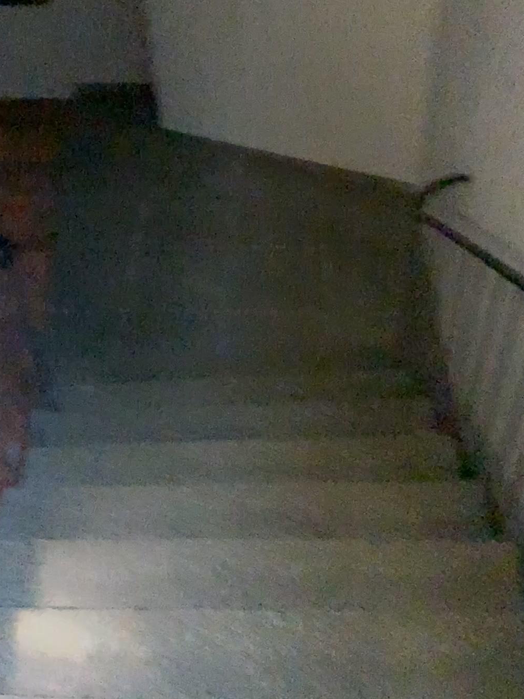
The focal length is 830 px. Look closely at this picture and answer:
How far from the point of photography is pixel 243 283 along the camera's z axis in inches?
190

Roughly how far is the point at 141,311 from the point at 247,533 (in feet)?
7.35

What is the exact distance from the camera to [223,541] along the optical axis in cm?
262

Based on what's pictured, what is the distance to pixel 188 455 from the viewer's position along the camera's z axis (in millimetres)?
3234

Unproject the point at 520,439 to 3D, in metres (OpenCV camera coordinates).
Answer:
(0.86, 0.30, 2.85)

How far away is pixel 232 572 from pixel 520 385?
1326 millimetres

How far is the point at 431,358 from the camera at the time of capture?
4408 millimetres

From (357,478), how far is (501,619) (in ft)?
2.76

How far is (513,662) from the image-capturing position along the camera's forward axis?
213 centimetres

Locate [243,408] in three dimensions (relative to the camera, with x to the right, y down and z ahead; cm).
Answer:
(-8, 26, 369)

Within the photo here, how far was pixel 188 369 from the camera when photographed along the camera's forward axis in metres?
4.17

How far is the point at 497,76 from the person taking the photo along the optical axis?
3637 mm

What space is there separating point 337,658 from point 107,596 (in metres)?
0.66

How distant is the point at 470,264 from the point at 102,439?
1.99 metres

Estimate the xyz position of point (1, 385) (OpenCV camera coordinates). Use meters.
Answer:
(-1.39, 0.19, 4.42)

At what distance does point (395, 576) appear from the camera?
245cm

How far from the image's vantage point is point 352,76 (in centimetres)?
490
